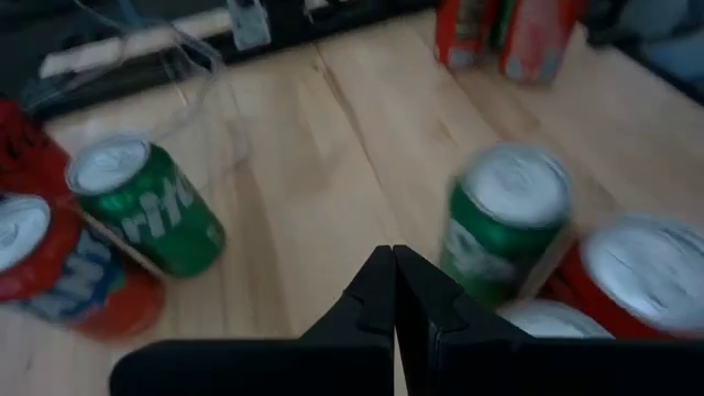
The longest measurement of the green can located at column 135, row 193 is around 5.0 inches.
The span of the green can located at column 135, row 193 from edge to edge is 2.4 inches.
